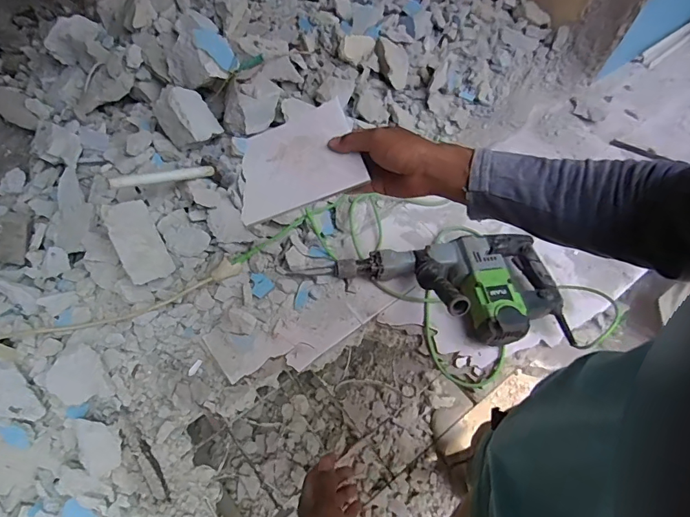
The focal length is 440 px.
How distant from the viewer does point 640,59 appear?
1.650 m

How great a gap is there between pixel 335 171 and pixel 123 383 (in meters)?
0.696

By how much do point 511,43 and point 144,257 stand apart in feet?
4.564

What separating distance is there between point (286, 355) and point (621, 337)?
4.529 ft

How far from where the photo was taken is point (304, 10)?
1.411m

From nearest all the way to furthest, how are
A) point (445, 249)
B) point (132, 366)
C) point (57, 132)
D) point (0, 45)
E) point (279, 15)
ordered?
point (132, 366) → point (445, 249) → point (57, 132) → point (279, 15) → point (0, 45)

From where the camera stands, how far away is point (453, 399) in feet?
4.965

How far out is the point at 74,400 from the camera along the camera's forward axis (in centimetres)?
88.5

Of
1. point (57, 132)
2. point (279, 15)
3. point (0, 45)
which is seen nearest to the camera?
point (57, 132)

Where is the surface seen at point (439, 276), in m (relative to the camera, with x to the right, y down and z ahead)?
(0.197, 0.038, 0.944)

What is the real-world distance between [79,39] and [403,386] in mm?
1544

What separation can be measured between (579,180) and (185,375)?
0.812 meters

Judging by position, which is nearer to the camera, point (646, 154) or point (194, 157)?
point (194, 157)

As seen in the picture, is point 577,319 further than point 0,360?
Yes

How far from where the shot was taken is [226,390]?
0.907 metres

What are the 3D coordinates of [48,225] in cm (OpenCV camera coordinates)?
(-79.0, -8.8, 110.3)

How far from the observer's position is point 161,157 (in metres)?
1.161

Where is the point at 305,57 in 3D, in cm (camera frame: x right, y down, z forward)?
(-12.2, -60.3, 130.7)

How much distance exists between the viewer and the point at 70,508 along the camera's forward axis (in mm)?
956

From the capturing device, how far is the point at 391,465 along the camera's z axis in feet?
4.488

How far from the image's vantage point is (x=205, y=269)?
3.322ft

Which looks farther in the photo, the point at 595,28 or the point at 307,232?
the point at 595,28

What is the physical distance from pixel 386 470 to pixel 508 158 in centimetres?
116.2
